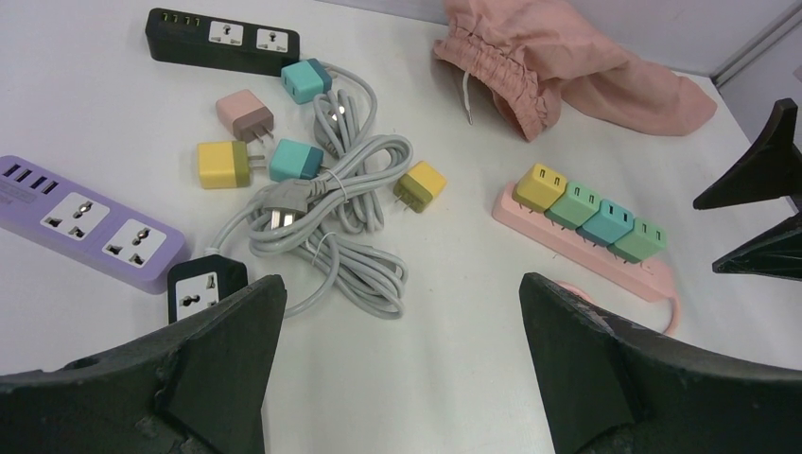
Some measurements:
Which side of the black adapter at [196, 40] would I tap, left or right as seen in the image, to move it farther from the yellow plug at [422, 183]?

right

Measuring how far the purple power strip at [57, 213] is from the black adapter at [196, 40], with the tape's end hooked on the black adapter at [196, 40], which way does the tape run across the photo: left or right?

left

Slicing the image top to bottom at a point between the purple power strip at [57, 213] and the yellow plug at [422, 183], would the purple power strip at [57, 213] be in the left or right half?

left

If an object sitting exactly at the photo's centre swapped places with the pink socket strip at [644, 278], which way would that object move, right or left?

right

If this photo were rotated 180 degrees, would the pink socket strip at [644, 278] end up right of centre?

no

